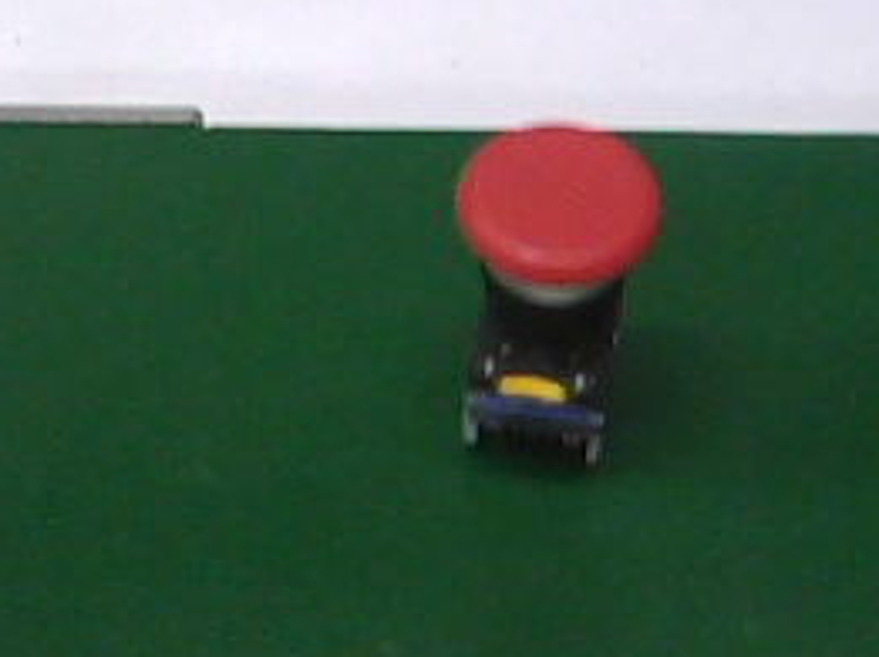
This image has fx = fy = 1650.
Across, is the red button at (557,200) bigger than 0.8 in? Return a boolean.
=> True
